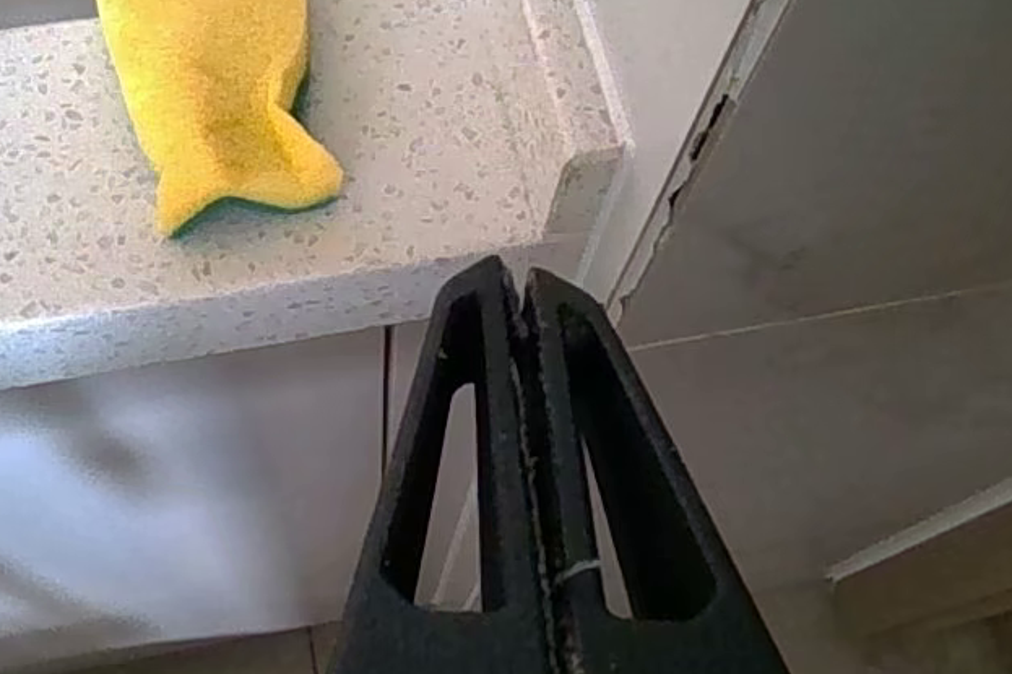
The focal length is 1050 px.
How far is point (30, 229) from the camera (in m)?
0.268
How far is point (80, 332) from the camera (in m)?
0.262
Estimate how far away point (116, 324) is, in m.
0.263
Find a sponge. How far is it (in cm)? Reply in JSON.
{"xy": [221, 73], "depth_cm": 27.4}
